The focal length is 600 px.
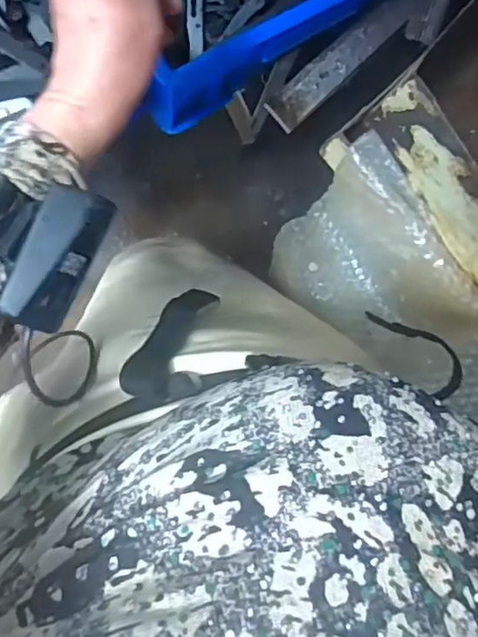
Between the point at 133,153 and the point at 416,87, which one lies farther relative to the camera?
the point at 133,153

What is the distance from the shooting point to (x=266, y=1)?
55.7cm

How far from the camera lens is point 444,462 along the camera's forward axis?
20.5 cm

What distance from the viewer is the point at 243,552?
174 mm

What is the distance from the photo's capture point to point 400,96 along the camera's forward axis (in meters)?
0.434

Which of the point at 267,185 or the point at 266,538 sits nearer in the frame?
the point at 266,538

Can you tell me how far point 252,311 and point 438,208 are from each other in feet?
0.611

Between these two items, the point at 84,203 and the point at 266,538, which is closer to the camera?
the point at 266,538

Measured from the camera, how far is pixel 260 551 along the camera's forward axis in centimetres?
17.3

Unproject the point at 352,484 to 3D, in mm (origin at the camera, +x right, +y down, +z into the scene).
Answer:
(34, 49, 189)

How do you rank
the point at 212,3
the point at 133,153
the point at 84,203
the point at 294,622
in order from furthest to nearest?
the point at 133,153
the point at 212,3
the point at 84,203
the point at 294,622

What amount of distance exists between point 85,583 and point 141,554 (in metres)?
0.016

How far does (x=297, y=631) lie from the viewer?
15.9cm

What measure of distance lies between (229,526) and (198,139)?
1.165 metres

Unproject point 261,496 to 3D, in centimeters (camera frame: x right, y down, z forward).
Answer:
(0.7, 5.1, 18.4)

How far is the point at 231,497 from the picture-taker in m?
0.183

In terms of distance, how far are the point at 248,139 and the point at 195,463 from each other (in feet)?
3.265

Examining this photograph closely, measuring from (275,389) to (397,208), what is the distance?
0.361 meters

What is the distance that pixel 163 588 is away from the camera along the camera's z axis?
0.540ft

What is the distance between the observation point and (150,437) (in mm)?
220

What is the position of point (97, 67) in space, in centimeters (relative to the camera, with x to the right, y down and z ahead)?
(-7.5, -13.4, 30.4)

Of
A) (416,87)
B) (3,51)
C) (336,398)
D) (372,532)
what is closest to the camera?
(372,532)
